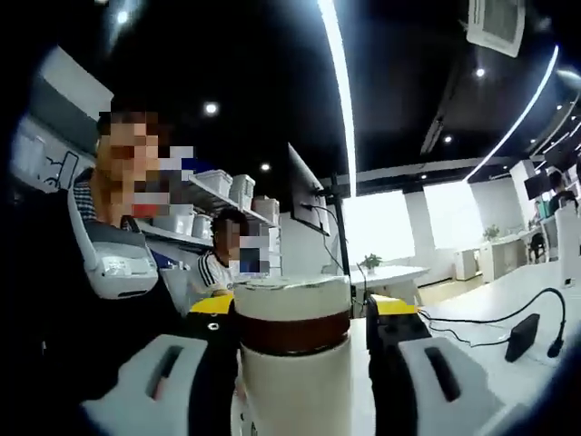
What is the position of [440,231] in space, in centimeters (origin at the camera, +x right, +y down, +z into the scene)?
(340.5, 48.4, 377.0)

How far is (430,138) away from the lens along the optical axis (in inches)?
112.30

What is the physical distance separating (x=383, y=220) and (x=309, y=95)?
10.832ft

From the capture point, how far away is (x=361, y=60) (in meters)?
1.60

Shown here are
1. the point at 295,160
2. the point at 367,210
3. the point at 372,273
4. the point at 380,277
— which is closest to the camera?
the point at 295,160

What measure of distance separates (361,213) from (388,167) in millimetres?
1268

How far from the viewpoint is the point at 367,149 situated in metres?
3.37

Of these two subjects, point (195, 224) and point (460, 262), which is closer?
point (195, 224)

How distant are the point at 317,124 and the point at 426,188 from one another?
3477 millimetres

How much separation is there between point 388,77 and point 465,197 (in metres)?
4.10

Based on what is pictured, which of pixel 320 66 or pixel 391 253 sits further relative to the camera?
pixel 391 253

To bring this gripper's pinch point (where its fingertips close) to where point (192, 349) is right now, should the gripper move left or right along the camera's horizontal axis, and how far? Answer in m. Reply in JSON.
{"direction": "left", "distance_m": 0.052}

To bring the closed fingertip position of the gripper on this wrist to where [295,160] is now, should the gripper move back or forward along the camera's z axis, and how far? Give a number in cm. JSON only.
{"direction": "forward", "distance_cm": 72.4}

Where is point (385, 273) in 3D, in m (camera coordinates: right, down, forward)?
(1.121, 0.835, 2.292)

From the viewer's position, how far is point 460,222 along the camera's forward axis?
3.64 metres

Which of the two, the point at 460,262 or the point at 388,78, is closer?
the point at 388,78

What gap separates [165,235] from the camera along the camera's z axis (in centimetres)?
122.3

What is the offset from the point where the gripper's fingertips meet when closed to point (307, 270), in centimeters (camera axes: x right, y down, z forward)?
(12.8, 132.7, 423.2)

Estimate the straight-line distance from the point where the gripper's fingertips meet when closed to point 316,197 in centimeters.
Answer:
86.5

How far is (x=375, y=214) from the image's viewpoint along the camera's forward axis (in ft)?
14.39

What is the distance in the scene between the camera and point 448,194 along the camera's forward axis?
156.23 inches

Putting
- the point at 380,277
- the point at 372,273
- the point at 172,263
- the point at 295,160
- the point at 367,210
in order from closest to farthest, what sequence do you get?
the point at 295,160, the point at 172,263, the point at 380,277, the point at 372,273, the point at 367,210

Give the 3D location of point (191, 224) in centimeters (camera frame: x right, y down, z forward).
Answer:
(-100.8, 12.3, 154.3)

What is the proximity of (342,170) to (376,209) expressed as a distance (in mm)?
1357

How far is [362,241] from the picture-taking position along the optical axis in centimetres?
422.8

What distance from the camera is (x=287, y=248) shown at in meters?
4.67

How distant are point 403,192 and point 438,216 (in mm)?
1149
